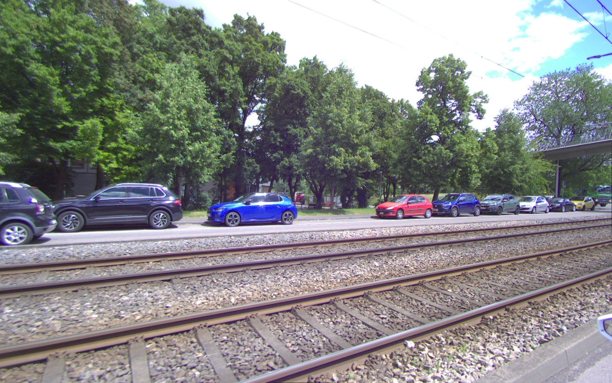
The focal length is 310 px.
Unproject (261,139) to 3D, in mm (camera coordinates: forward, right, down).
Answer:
(28070, -4155, -4646)

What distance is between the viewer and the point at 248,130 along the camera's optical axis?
29.4m

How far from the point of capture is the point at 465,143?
2421 centimetres

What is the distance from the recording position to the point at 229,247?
7.53 metres

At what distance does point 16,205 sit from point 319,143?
50.5 ft

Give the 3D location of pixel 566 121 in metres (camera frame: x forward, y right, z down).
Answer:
(40.10, 33.04, -8.84)

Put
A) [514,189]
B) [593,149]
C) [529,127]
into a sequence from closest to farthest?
[514,189]
[593,149]
[529,127]

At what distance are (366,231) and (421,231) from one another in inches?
78.2

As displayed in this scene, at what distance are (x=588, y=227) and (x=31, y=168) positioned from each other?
3414cm

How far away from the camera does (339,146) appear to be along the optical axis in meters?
19.9

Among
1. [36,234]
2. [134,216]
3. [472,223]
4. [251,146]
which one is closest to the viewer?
[36,234]

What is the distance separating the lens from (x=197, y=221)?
1413 cm

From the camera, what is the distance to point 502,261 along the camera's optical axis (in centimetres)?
723

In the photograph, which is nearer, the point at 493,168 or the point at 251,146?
the point at 251,146

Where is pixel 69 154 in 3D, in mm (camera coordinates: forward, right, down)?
(20090, -15329, -2392)

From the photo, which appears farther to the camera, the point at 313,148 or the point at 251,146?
the point at 251,146

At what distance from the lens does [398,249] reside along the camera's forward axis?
8513mm

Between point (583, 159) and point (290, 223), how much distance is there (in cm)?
4530

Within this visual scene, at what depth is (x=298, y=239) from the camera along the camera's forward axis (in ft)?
30.6

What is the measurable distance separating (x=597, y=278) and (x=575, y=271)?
0.71 metres

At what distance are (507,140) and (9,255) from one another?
127 ft

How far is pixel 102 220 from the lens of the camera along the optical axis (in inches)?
425

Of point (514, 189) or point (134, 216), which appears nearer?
point (134, 216)
